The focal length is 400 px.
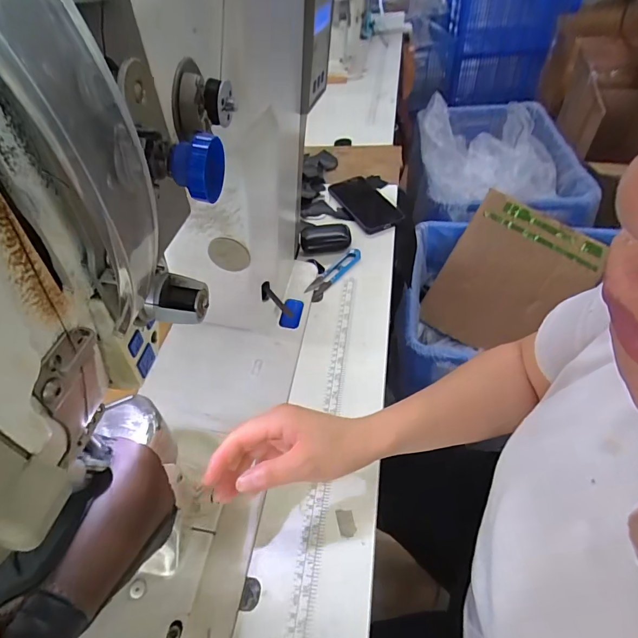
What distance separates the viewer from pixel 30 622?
0.619 feet

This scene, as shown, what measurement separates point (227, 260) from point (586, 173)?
3.768 feet

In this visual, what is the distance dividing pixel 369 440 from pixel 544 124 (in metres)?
1.49

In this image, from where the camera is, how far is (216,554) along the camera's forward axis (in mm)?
378

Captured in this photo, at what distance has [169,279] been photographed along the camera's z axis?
0.17m

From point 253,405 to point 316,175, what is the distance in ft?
1.79

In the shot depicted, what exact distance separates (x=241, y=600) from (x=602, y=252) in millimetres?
1007

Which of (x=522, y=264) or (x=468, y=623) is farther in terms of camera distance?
(x=522, y=264)

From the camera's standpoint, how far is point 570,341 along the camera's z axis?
13.41 inches

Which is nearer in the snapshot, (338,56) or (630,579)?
(630,579)

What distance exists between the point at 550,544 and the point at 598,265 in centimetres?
90.6

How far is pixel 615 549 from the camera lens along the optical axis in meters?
0.23

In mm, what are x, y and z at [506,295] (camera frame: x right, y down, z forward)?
(489, -62, 1042)

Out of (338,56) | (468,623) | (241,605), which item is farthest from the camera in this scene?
(338,56)

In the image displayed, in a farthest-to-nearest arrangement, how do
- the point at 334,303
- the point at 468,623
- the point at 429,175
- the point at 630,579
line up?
the point at 429,175, the point at 334,303, the point at 468,623, the point at 630,579

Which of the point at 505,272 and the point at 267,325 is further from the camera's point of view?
the point at 505,272

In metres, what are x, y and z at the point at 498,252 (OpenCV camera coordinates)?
(0.462, -0.171, 1.025)

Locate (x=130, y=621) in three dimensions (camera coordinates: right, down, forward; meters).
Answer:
(-0.159, 0.256, 0.337)

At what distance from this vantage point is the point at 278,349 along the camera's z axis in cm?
53.2

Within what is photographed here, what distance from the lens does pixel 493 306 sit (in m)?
1.05

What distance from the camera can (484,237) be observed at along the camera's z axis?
1.02 m

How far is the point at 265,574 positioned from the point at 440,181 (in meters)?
1.09

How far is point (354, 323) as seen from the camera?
1.822 feet
